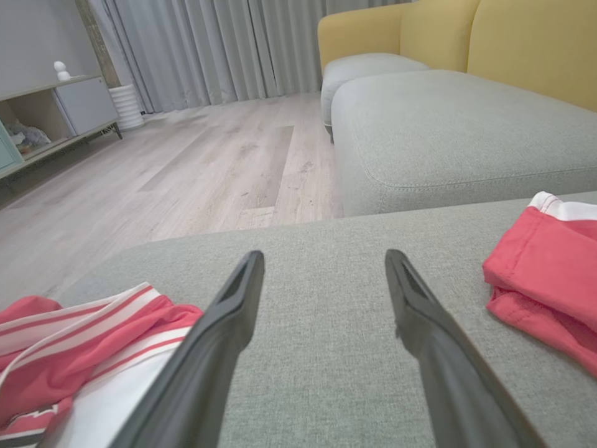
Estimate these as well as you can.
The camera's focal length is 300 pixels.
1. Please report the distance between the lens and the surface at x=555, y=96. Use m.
0.774 meters
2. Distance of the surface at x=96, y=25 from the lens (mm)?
2652 millimeters
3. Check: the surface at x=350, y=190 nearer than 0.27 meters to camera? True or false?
False
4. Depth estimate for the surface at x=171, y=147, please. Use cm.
220.9 centimeters
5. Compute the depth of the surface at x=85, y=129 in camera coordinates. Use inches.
89.8 inches
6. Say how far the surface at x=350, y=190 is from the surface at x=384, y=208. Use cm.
15.3 centimeters
